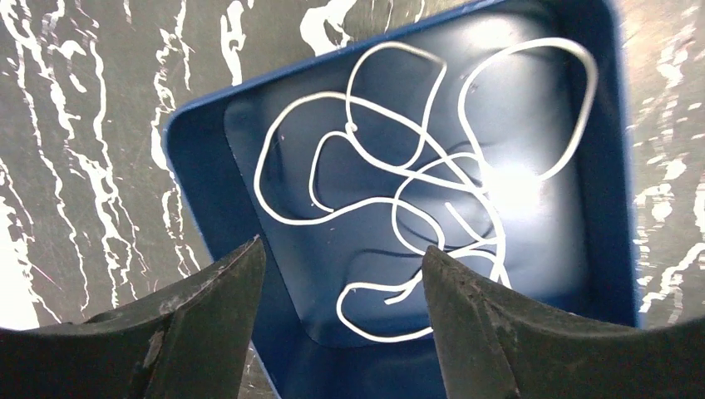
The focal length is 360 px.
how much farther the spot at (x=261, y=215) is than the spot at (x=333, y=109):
33 mm.
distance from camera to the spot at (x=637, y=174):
181 mm.
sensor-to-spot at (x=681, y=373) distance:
37 mm.
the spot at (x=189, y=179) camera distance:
173 mm.
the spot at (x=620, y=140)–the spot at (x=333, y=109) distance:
129 mm.
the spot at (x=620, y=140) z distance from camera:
128 mm.
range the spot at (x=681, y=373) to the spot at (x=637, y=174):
187 mm.
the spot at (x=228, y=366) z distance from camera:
102 mm.
